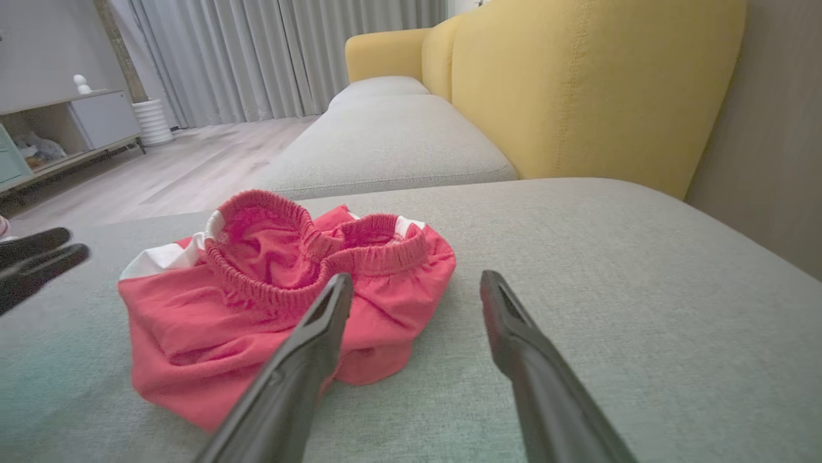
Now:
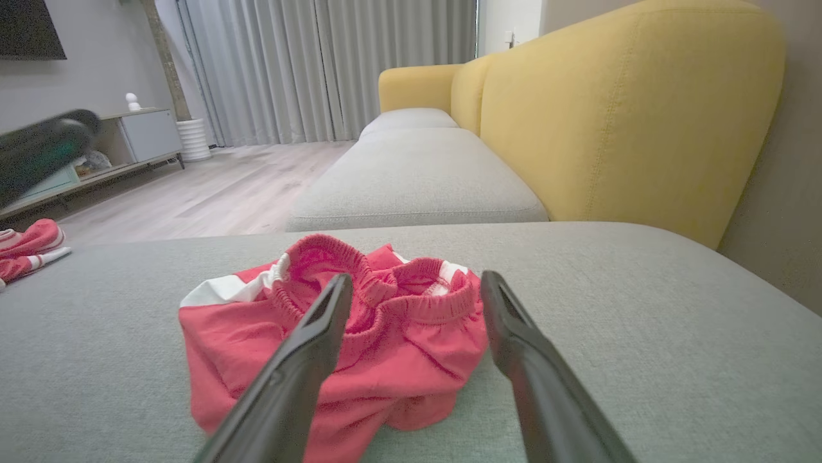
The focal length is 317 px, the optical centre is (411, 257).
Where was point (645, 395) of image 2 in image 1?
[601, 335]
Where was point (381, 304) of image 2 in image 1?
[325, 258]
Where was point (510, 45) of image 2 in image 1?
[479, 3]
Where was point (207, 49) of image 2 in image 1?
[158, 23]
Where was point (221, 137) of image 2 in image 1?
[182, 118]
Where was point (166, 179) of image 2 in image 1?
[126, 165]
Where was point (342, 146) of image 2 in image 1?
[311, 120]
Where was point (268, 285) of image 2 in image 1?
[202, 246]
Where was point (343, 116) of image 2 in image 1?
[311, 89]
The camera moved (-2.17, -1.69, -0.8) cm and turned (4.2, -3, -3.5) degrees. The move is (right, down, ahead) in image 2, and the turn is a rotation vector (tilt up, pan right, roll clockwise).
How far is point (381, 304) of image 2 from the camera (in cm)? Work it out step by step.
Same point in image 1: (325, 258)
Lens distortion: small
Corrected for the turn = (325, 258) rotated by (-4.2, 3, 3.5) degrees = (342, 276)
Disparity in x = 342 − 381 = -39 px
Pixels from centre = 342 − 411 = -69 px
Depth = (focal length × move right − pixels from centre × move ahead) ÷ disparity = (317 × (-2.17) − (-69) × (-0.8)) ÷ (-39) = (-687.89 − 55.2) ÷ (-39) = -743.09 ÷ (-39) = 19.1 cm
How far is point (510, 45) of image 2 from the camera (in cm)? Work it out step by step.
Same point in image 1: (479, 3)
Lens distortion: small
Corrected for the turn = (479, 3) rotated by (-4.2, 3, 3.5) degrees = (507, 41)
Disparity in y = 41 − 45 = -4 px, too small to triangulate
Depth ≈ 200.9 cm
